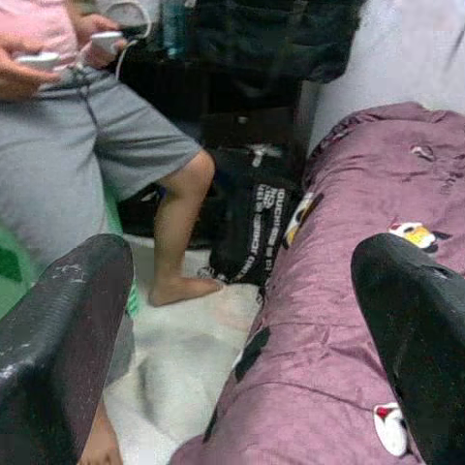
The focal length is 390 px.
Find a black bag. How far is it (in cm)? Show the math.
Position in the image: (258, 181)
Edge pixels: (254, 283), (256, 145)
Size in pixels = √((256 - 254)² + (283 - 145)²) = 138 px
Actual size ≈ 44.0 cm
Depth = focal length × actual size / size in pixels = 390 × 44.0 / 138 = 124.3 cm
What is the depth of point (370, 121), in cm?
126.2
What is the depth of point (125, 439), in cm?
85.7
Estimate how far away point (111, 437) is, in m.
0.83
